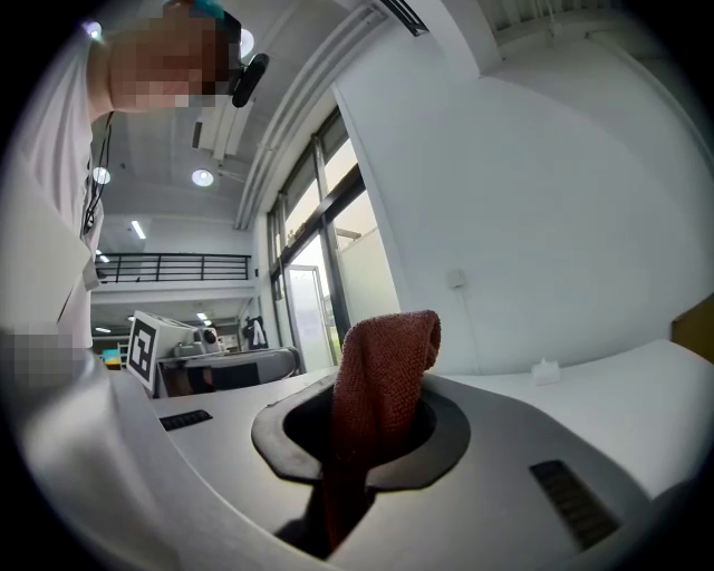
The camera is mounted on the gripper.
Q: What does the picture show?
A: A fisheye view of a bright, high-ceilinged indoor space, with a reddish-brown cloth poking up through a dark-rimmed opening in a grey surface and a person at the left.
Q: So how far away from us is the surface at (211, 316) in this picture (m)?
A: 4.35m.
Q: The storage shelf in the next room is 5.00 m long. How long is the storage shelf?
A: The storage shelf is 5.00 m long.
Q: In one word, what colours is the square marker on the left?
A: Black-and-white
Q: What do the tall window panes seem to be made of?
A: Glass
